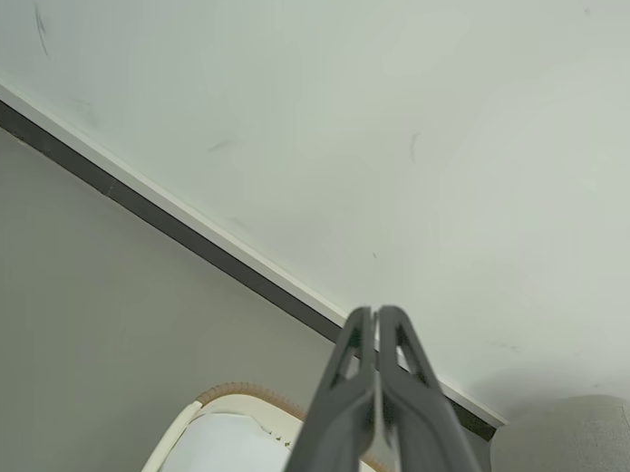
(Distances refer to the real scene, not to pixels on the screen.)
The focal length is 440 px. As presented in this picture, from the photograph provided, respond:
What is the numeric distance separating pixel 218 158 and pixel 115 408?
361 mm

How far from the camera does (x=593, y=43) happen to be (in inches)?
19.59

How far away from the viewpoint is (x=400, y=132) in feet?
1.957

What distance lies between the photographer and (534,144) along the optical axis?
0.563 m

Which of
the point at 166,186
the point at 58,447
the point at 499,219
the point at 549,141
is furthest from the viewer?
the point at 166,186

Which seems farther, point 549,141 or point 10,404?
point 549,141

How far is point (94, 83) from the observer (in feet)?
2.158

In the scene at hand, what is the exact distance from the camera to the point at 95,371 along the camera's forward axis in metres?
0.540

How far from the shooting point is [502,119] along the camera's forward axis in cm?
55.9

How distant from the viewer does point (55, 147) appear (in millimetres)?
713

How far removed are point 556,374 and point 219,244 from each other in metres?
0.635

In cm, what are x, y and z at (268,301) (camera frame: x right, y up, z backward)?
(-7.9, -11.6, -78.4)

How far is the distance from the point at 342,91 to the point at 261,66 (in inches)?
4.21

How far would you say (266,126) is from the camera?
63.4 cm

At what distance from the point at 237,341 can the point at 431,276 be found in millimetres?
322

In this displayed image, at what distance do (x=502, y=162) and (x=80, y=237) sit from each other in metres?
0.596

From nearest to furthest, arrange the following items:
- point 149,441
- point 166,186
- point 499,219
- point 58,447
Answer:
point 58,447, point 149,441, point 499,219, point 166,186

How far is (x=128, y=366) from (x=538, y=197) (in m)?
0.590

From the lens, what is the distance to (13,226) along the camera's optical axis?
61.6cm

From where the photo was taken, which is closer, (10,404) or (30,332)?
(10,404)

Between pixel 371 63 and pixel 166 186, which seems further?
pixel 166 186

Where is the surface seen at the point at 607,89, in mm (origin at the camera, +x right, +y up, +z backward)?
(355, 180, -515)

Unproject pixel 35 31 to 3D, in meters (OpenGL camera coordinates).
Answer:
(-0.363, 0.267, -0.639)
